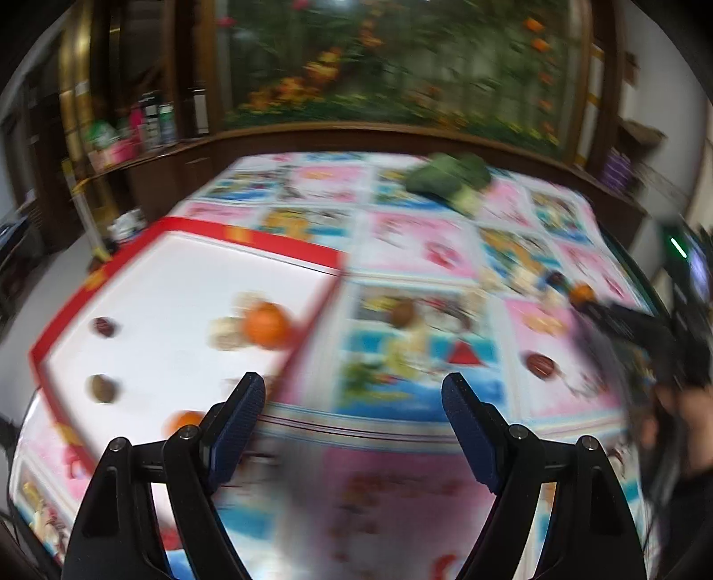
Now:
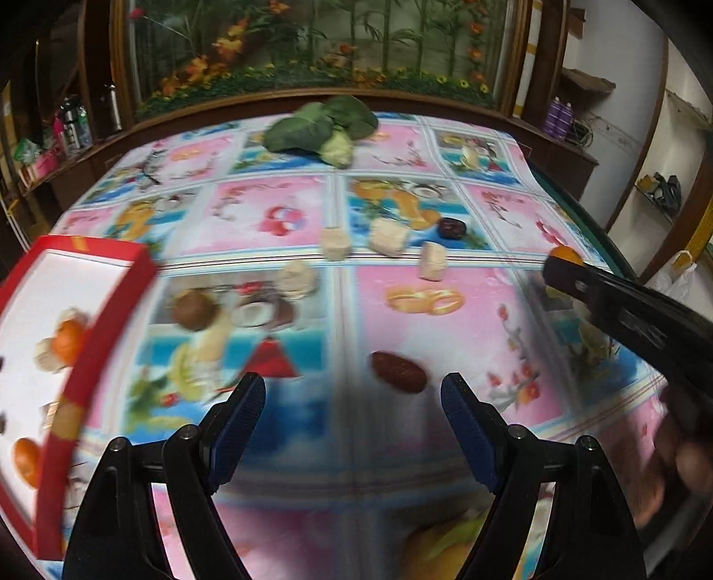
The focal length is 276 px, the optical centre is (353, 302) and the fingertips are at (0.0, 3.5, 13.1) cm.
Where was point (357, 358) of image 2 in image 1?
[515, 357]
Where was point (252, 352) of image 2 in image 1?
[450, 348]
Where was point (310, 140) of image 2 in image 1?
[444, 189]
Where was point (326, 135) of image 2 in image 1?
[457, 187]
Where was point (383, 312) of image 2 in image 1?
[526, 330]
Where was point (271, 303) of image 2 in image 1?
[455, 316]
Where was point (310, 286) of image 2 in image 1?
[479, 307]
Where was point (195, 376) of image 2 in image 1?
[412, 362]
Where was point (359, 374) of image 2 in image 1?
[518, 367]
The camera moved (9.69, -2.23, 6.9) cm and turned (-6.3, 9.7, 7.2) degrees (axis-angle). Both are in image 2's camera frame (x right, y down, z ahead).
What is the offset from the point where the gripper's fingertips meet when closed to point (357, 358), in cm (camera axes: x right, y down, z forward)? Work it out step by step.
In image 1: (515, 357)
Lens distortion: too large to triangulate
Depth by eye ~ 14.3 cm
Right of the camera = (x - centre x) * depth / focal length = (357 - 353) * 14.3 / 276 = 0.2 cm
Down from the camera = (y - centre y) * depth / focal length = (358 - 302) * 14.3 / 276 = 2.9 cm
Offset = (right, down, depth) - fingertips = (0.2, 2.9, 14.3) - (0.0, 3.5, 13.1) = (0.2, -0.6, 1.2) cm
Would the fingertips close on that exact spot? maybe
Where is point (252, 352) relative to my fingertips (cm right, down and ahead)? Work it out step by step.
In image 1: (450, 348)
Lens distortion: too large to triangulate
Depth by eye ~ 14.1 cm
Right of the camera ~ -5.5 cm
Down from the camera ~ 2.7 cm
Offset = (right, down, depth) - fingertips = (-5.5, 2.7, 14.1) - (0.0, 3.5, 13.1) = (-5.5, -0.8, 1.0) cm
Would the fingertips close on that exact spot? no
